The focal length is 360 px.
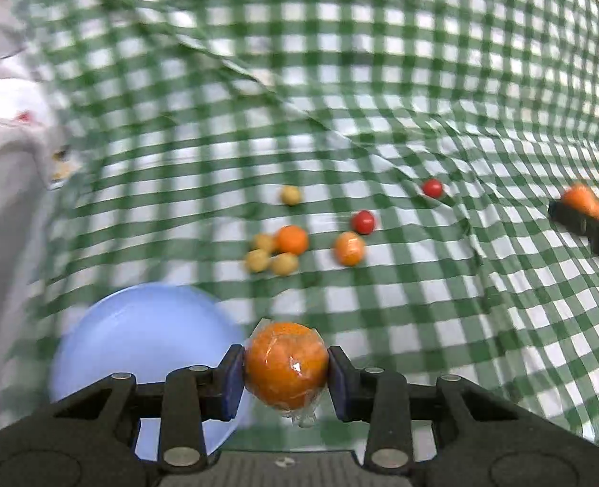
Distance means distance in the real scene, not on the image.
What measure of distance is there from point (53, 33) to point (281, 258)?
522 mm

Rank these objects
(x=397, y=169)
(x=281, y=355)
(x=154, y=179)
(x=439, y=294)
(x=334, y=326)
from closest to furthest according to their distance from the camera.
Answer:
(x=281, y=355)
(x=334, y=326)
(x=439, y=294)
(x=154, y=179)
(x=397, y=169)

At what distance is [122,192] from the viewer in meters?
0.472

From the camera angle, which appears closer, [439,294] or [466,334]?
[466,334]

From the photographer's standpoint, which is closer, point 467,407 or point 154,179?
point 467,407

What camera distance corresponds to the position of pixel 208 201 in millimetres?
469

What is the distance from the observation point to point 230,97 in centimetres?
54.1

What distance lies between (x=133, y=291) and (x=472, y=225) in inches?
17.78

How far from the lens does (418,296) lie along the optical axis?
1.299 feet

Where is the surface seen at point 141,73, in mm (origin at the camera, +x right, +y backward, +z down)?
(-257, -496, -286)

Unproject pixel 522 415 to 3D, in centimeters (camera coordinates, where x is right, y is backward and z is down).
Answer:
(5.6, -6.7, 4.1)

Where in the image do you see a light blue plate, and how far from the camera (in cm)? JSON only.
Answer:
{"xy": [140, 336], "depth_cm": 32.8}

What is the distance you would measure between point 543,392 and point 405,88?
56.0 centimetres

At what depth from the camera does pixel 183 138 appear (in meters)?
0.548

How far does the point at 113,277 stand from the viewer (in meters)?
0.352

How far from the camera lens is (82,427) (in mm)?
57

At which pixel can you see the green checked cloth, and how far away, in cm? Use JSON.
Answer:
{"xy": [392, 92], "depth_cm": 61.8}

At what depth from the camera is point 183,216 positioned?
0.446m

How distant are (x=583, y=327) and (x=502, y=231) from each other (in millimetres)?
191
